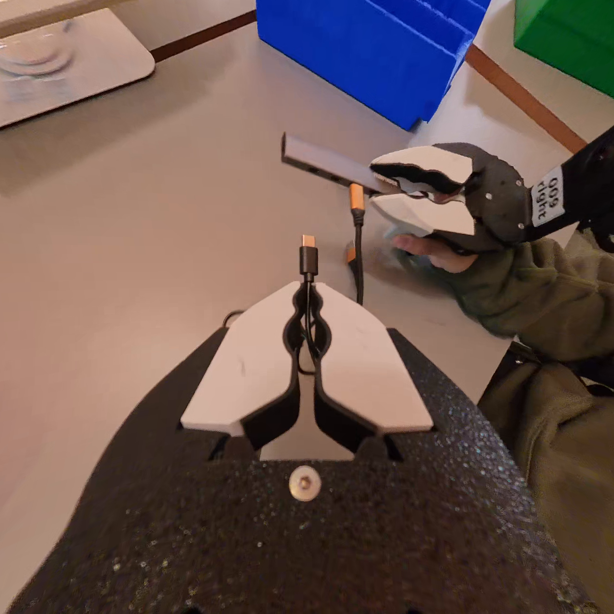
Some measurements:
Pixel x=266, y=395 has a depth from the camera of 7 centimeters.
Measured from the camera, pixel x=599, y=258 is 29 centimeters away.
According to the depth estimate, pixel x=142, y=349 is 24 centimeters from the camera.
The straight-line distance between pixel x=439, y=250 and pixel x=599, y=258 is 20 centimeters.
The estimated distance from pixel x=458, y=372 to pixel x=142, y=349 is 34 centimeters.
